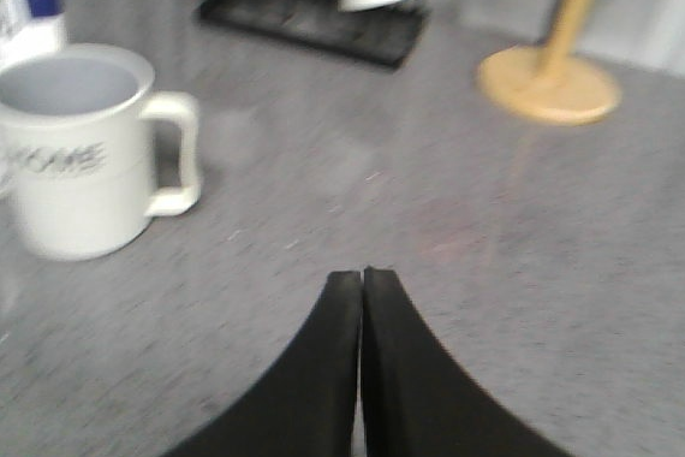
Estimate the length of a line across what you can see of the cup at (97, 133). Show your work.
Actual size ≈ 12.6 cm
Edges: (70, 46), (130, 240)
Size in pixels = √((130 - 70)² + (240 - 46)²) = 203 px
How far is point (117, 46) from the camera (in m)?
0.561
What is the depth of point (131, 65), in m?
0.359
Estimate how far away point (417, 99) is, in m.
0.558
